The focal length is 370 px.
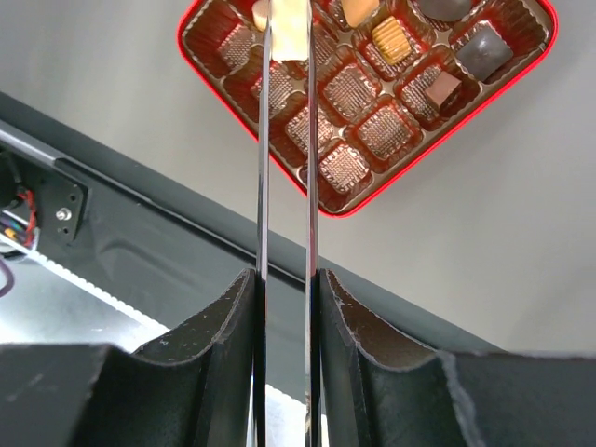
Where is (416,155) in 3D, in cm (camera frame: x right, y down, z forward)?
(7.9, -4.7, 24.1)

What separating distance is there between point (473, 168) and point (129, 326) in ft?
1.27

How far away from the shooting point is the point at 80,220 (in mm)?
388

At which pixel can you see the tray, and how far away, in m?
(343,212), 0.265 m

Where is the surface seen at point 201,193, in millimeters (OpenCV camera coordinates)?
(-92, -32, 350)

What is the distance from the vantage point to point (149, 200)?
1.229ft

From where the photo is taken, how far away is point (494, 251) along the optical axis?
0.975 feet

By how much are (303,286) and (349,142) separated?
0.477 feet

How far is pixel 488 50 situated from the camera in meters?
0.24

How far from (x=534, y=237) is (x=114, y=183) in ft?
1.29

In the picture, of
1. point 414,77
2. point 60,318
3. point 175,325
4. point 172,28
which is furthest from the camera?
point 60,318

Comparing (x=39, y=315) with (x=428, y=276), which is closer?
(x=428, y=276)

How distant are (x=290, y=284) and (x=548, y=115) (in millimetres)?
252

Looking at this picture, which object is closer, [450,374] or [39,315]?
[450,374]

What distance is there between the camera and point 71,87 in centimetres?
35.3

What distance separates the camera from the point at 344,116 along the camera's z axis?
0.953ft

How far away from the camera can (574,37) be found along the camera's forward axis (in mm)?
246

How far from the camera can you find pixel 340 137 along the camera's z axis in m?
0.29
